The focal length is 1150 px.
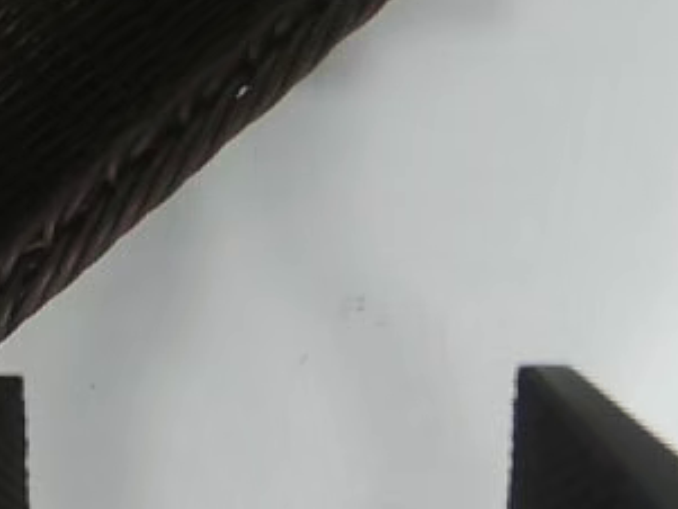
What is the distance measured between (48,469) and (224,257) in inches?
3.47

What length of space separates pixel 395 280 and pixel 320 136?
4.8 centimetres

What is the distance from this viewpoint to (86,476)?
36.1 cm

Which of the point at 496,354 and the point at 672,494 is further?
the point at 496,354

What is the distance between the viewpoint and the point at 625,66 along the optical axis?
326 mm

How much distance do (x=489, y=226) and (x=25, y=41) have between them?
153 mm

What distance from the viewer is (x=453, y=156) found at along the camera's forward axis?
335 millimetres

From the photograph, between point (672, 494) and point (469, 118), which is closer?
point (672, 494)

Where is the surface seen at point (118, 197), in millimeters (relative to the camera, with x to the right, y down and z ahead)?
(-49, -13, 252)

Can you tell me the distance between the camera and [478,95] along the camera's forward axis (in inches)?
13.11

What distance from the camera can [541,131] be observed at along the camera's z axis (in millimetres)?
331

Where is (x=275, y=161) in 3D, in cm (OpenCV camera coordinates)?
(-1.9, -2.8, 34.5)

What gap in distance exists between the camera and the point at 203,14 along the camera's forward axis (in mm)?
334

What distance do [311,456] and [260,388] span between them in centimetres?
2.5

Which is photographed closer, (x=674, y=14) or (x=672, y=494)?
(x=672, y=494)

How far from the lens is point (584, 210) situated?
12.97 inches

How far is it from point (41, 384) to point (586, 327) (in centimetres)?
16.7

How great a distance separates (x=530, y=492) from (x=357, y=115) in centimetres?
23.2

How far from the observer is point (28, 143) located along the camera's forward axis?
35.3cm

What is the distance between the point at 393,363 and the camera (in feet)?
1.120

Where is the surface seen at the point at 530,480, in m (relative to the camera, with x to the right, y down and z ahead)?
(0.018, 0.022, 0.117)
